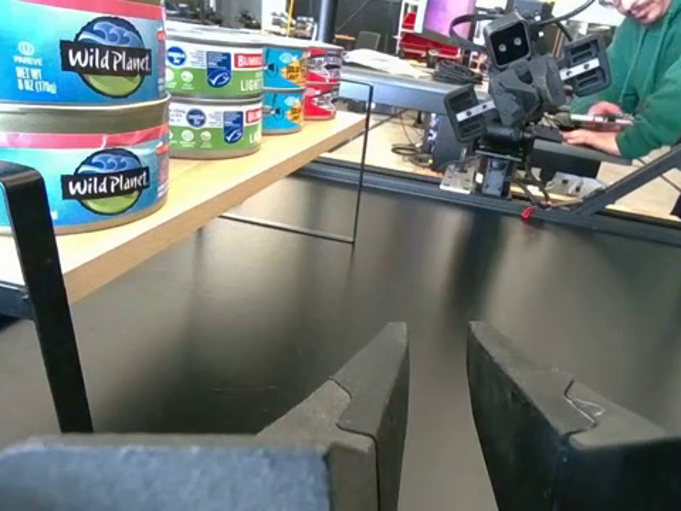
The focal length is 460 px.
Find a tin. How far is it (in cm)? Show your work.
Position in the image: (214, 127)
Edge pixels: (215, 101), (215, 158)
Size in the image = 158 − 101 = 57 px
Real size ≈ 3.2 cm
Depth = focal length × real size / size in the image = 460 × 3.2 / 57 = 25.8 cm
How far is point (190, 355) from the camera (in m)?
0.35
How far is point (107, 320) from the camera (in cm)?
37.5
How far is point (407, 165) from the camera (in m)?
0.92
